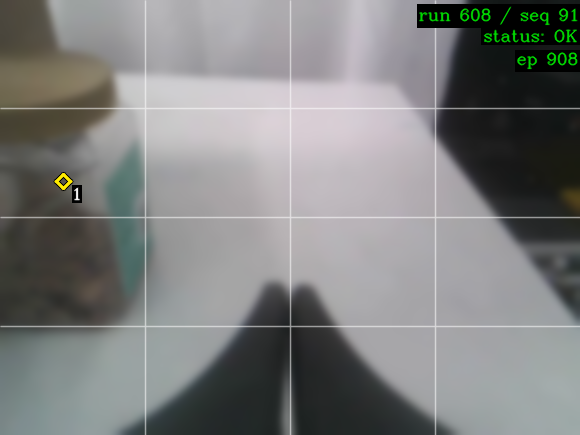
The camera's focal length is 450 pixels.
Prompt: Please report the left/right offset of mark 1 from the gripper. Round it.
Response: Roughly 12 cm left for mark 1.

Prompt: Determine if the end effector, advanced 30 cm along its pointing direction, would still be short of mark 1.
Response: Nope.

